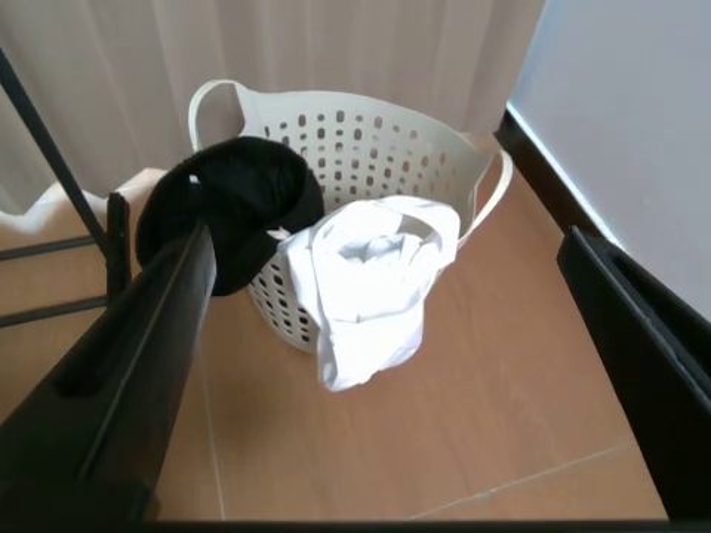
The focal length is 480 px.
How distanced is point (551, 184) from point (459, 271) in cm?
32.0

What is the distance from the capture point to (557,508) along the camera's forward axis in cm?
76.5

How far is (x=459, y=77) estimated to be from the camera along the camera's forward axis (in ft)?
3.712

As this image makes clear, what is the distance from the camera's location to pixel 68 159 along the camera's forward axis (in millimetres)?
996

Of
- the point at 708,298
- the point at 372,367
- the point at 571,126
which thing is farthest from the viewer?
the point at 571,126

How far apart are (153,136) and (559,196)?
91.6 cm

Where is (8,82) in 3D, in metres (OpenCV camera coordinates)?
(-0.453, -0.241, 0.620)

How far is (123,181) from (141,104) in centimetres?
20.2

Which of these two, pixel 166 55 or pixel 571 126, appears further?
pixel 571 126

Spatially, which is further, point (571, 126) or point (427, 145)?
point (571, 126)

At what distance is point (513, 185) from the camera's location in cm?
120.5

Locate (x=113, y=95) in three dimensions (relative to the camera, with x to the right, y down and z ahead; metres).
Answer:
(-0.485, -0.343, 0.957)

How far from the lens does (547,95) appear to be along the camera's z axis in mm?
1087

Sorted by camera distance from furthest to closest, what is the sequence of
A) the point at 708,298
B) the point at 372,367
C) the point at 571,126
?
the point at 571,126 > the point at 708,298 > the point at 372,367

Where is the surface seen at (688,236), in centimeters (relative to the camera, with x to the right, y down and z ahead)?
(57.5, -5.2, 82.9)

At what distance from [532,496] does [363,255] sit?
19.76 inches

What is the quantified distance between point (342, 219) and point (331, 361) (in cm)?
17.9

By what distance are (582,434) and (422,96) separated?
803 mm

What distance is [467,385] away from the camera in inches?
34.59

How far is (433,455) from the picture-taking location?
80.3 centimetres

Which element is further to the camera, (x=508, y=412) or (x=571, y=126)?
(x=571, y=126)

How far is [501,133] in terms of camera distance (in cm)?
127.5

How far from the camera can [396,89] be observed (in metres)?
1.122
